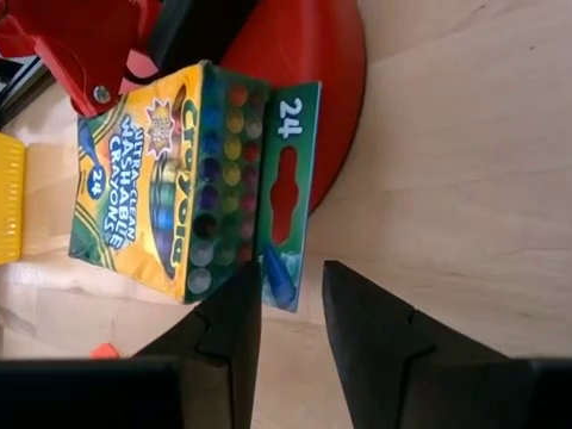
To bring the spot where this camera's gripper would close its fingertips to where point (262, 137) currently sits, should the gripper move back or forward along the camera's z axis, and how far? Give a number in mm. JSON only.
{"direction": "forward", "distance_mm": 21}

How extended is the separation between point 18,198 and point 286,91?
1.250 feet

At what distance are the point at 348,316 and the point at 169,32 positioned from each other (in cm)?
11.1

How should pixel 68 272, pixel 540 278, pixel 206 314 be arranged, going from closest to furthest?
pixel 206 314 < pixel 540 278 < pixel 68 272

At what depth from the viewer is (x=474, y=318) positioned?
0.12 meters

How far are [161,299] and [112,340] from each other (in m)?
0.07

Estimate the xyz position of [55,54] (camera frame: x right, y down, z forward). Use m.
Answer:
(-0.081, -0.056, 0.129)

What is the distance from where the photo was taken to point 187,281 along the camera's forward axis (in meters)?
0.11

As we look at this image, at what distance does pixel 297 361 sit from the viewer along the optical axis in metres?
0.15

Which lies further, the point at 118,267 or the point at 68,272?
the point at 68,272

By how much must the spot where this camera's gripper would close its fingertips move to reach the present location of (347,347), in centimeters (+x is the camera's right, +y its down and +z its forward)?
(1.0, 1.1, -2.3)

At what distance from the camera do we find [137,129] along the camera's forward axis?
0.480ft

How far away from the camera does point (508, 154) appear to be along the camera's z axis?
0.369ft

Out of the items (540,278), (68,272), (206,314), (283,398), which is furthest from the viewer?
(68,272)

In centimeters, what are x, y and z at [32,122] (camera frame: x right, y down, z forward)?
(-26.3, -9.6, 38.1)

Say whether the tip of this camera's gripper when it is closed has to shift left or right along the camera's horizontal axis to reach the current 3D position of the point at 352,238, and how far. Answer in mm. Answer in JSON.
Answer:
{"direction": "right", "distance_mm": 21}

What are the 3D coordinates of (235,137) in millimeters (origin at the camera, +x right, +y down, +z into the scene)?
(-16, -24, 118)

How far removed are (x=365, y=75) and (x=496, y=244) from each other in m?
0.07

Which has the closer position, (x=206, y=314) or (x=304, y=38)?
(x=206, y=314)

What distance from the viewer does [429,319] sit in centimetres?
7.2

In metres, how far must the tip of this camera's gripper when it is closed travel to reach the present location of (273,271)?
0.02

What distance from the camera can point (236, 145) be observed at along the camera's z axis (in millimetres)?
119

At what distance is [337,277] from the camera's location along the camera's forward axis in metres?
0.09

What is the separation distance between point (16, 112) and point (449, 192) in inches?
18.49

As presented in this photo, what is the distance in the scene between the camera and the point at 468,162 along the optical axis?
119 millimetres

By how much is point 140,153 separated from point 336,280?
0.09 meters
